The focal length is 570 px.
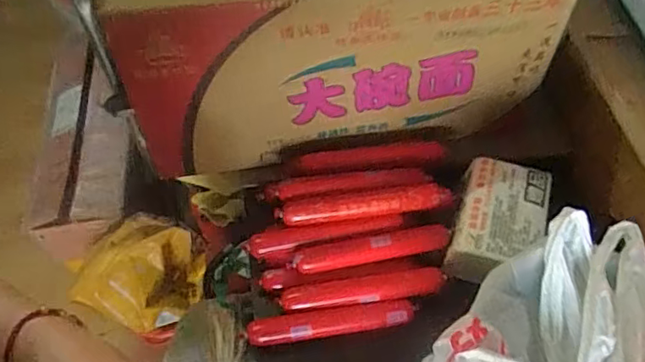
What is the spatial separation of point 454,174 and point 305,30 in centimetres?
24.4

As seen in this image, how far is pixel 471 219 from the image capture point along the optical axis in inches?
23.12

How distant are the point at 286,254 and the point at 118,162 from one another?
0.817 m

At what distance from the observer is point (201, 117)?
1.950ft

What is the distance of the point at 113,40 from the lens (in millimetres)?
517

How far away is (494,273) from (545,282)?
4.2cm

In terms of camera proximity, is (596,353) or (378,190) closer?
(596,353)

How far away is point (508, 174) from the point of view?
606mm

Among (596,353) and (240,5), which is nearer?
(596,353)

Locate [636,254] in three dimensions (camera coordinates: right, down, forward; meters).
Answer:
(0.261, 0.061, 0.471)

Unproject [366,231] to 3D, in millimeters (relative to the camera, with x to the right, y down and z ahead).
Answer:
(46, 53, 595)

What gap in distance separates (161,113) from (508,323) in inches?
15.78

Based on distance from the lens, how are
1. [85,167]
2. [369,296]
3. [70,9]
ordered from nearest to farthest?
[369,296] < [70,9] < [85,167]

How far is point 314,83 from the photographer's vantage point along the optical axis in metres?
0.577

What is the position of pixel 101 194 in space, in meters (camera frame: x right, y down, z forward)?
(-0.494, 0.029, 1.272)

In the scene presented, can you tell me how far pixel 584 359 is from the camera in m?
0.432

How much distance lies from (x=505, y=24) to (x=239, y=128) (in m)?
0.289

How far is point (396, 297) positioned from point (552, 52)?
29.9cm

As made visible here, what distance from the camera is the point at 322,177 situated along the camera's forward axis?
0.619 meters

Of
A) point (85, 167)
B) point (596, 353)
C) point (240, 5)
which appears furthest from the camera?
point (85, 167)

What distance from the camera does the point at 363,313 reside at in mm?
576

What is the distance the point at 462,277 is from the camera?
0.574 meters
